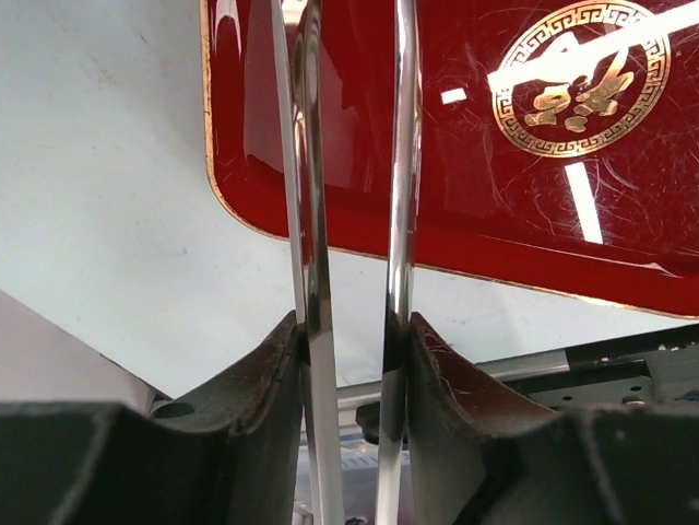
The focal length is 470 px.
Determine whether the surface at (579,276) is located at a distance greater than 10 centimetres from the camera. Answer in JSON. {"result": true}
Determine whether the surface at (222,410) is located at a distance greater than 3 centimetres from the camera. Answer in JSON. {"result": true}
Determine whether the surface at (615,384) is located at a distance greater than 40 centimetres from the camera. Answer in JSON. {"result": false}
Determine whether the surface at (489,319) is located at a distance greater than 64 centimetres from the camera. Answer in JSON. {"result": false}
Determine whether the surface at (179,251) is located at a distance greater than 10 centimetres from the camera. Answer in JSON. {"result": true}
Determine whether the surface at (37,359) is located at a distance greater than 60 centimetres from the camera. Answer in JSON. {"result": false}
